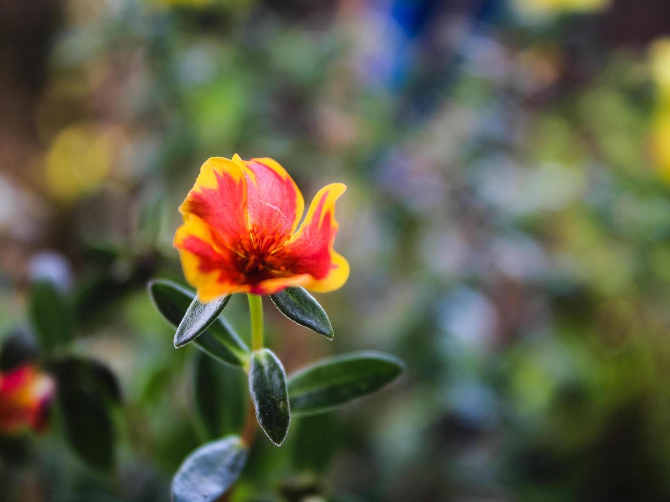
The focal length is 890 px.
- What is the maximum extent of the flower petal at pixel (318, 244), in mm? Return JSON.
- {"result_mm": 16}
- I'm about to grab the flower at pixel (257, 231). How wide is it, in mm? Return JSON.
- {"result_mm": 28}
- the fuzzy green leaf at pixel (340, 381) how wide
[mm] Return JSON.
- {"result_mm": 8}
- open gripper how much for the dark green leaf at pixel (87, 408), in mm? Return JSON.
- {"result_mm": 11}
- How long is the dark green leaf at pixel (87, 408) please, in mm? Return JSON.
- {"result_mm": 22}
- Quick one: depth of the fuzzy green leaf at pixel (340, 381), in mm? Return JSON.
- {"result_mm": 156}
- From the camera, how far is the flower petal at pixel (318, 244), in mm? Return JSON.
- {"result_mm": 140}
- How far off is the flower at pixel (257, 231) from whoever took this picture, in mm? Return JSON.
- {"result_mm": 146}
